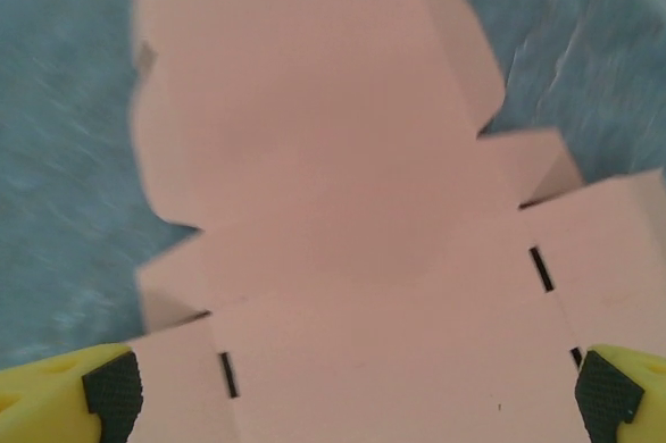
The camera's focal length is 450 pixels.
**how far to the pink paper box blank @ [363, 214] from the fingertips
(A) 118 mm
(B) 193 mm**
A

